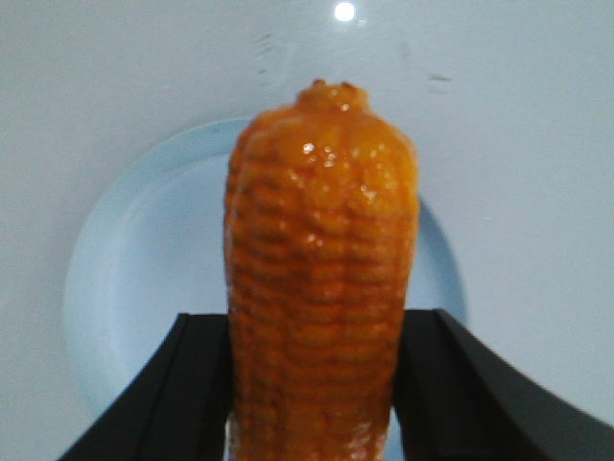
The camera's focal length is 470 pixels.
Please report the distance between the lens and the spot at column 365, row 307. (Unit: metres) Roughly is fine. About 0.09 metres.
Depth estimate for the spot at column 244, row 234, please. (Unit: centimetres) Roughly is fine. About 9 centimetres.
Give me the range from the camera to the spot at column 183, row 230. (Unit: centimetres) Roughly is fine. About 23 centimetres.
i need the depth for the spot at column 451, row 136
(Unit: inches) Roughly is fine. About 9 inches.
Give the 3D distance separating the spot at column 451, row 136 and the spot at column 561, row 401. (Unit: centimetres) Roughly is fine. About 18 centimetres.
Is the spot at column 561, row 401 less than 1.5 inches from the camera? Nope.
